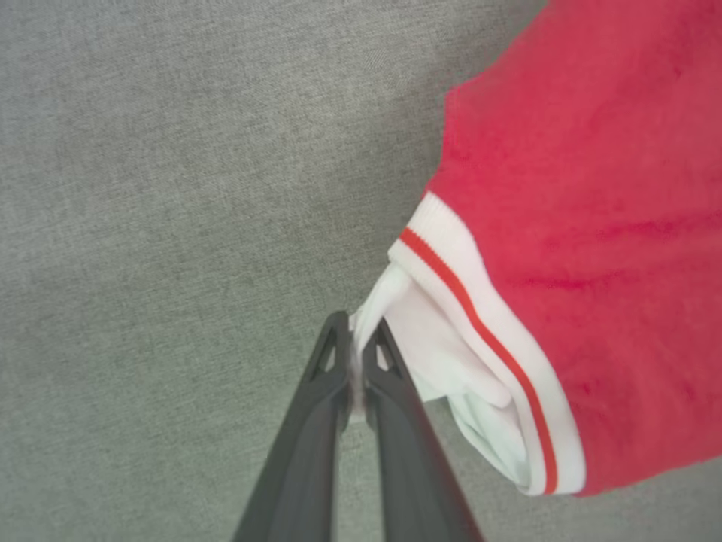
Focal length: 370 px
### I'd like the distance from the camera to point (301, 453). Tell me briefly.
Around 2.4 inches.

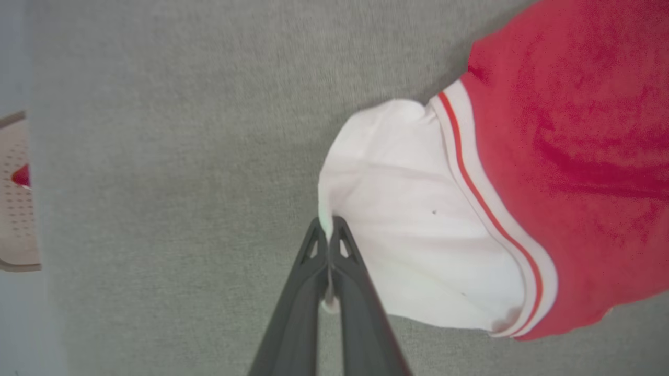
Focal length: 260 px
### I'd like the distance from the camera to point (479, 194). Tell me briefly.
Around 6.0 inches.

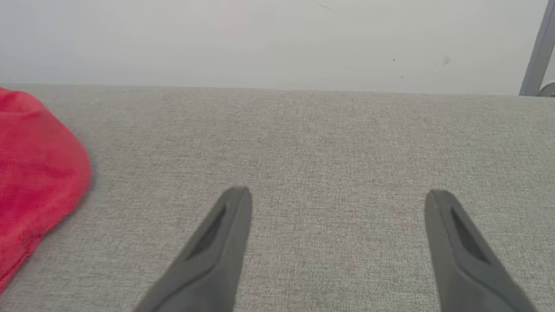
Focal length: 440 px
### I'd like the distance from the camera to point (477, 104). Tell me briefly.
Around 13.7 inches.

